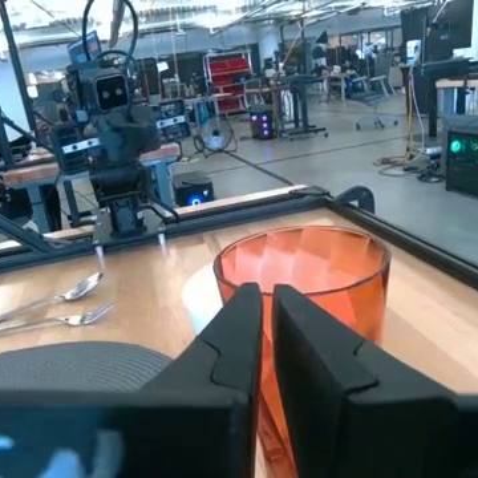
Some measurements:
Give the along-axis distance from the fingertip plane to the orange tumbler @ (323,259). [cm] 13 cm
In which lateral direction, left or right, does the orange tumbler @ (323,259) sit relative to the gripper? right
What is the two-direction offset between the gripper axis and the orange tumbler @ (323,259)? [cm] right 4 cm, down 4 cm
